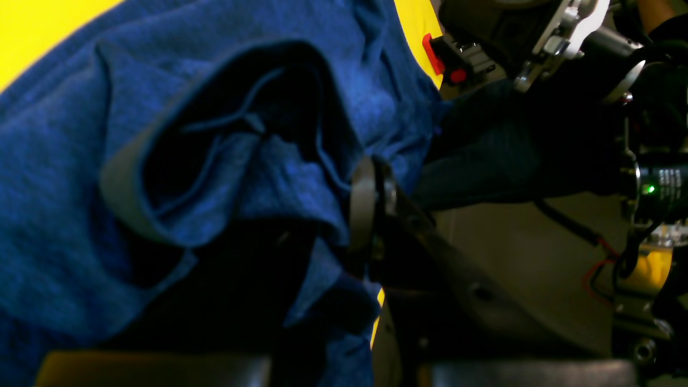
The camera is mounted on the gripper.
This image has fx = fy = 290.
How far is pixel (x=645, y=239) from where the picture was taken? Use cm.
22.7
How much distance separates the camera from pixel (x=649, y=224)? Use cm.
22.2
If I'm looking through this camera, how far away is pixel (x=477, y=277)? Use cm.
6.6
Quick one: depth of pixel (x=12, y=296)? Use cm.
8.0
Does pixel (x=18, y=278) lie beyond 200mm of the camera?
No.
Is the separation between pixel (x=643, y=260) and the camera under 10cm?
No.
